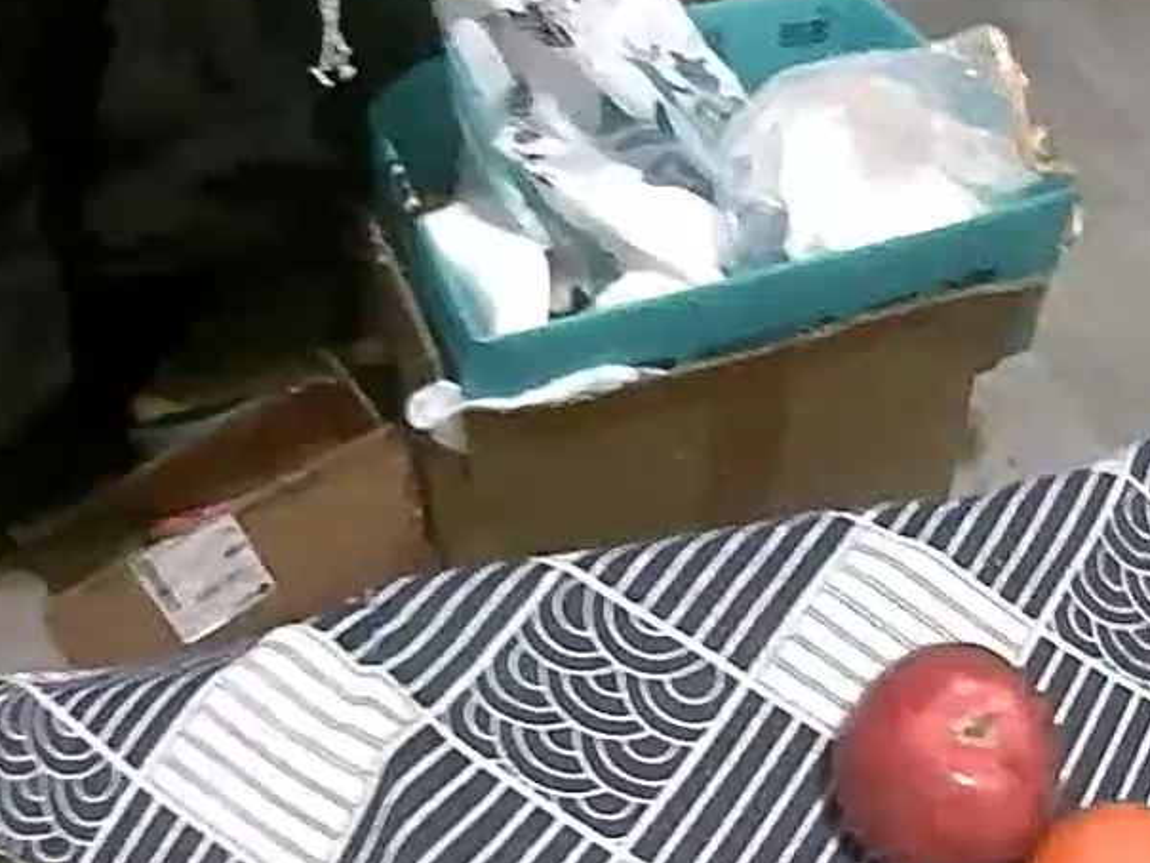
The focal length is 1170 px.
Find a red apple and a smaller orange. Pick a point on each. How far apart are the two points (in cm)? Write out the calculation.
Red apple: pixel (947, 751), depth: about 31.2 cm
Smaller orange: pixel (1093, 854), depth: about 30.0 cm
Offset across the image: about 4.9 cm
Depth offset = 31.2 - 30.0 = 1.2 cm
Total distance = sqrt(offset across the image^2 + depth offset^2) = sqrt(4.9^2 + 1.2^2) = 5.0 cm
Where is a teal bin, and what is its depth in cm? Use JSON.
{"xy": [787, 29], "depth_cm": 74.0}
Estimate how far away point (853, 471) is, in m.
0.711
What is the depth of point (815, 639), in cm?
38.7
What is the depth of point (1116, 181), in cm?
127.1
